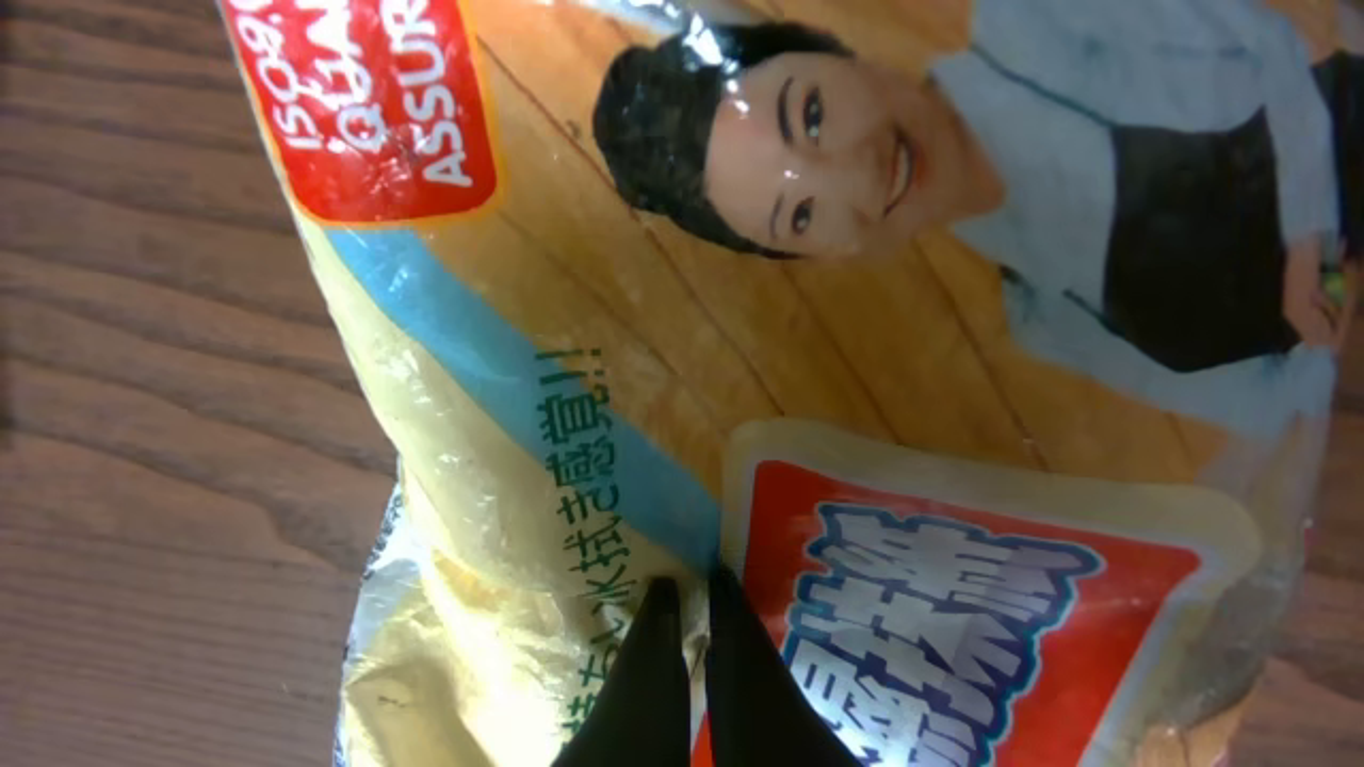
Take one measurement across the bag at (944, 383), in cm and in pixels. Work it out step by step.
True size ≈ 13.1 cm
Edges: (363, 383), (1333, 383)
Size in pixels = 1333 - 363 = 970 px
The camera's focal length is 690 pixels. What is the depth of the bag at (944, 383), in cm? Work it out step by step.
Distance = focal length × true size / size in pixels = 690 × 13.1 / 970 = 9.3 cm
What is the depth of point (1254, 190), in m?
0.09
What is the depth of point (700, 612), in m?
0.09
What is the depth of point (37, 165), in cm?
11.9
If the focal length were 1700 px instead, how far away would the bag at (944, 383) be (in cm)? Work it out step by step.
Distance = focal length × true size / size in pixels = 1700 × 13.1 / 970 = 23.0 cm
